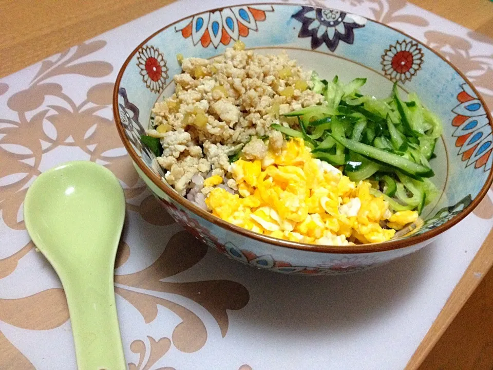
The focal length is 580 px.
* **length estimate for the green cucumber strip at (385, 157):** 50 millimetres
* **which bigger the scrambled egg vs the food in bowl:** the food in bowl
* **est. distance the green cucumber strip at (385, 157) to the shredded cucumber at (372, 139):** 16 millimetres
